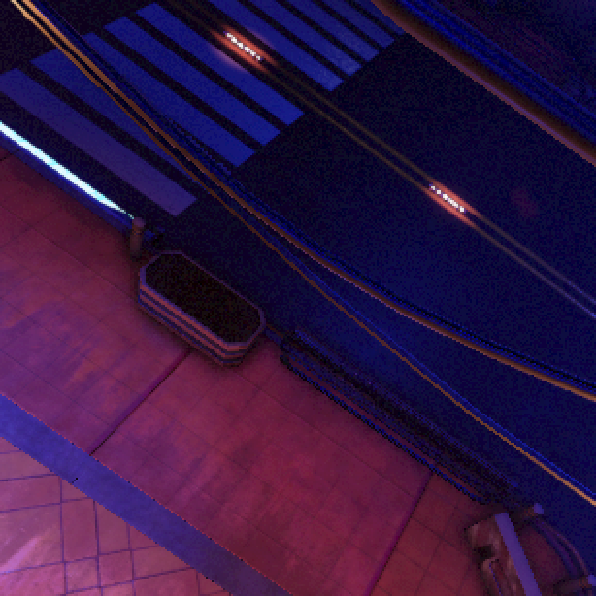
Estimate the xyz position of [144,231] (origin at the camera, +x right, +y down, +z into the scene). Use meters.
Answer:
(-2.82, -1.20, 12.83)

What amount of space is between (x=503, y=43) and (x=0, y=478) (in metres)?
18.4

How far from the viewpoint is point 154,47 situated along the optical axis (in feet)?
52.9

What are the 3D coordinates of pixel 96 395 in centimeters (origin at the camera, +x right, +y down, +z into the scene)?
(-321, 166, 1079)

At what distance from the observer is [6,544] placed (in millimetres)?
9266

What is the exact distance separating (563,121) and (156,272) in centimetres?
1054

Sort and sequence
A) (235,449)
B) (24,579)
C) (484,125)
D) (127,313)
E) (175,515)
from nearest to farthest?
1. (24,579)
2. (175,515)
3. (235,449)
4. (127,313)
5. (484,125)

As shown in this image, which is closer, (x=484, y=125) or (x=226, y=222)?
(x=226, y=222)

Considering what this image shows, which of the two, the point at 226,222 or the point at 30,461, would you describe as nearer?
the point at 30,461

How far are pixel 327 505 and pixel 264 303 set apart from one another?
169 inches

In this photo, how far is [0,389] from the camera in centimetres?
1049

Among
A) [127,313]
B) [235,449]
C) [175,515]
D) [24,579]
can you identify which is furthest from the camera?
[127,313]

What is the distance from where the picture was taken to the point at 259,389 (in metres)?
11.6

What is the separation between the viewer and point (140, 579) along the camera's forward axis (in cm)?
937

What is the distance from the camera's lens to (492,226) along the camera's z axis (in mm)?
16173

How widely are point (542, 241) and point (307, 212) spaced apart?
22.0 feet

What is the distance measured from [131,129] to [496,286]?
356 inches

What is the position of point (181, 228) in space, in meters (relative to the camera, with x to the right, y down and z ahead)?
(-2.23, -1.34, 13.39)

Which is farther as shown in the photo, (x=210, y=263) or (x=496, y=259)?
(x=496, y=259)

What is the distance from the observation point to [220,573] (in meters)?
9.63

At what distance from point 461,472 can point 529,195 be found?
376 inches

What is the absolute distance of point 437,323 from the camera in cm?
286

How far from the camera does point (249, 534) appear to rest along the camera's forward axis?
10.1 meters
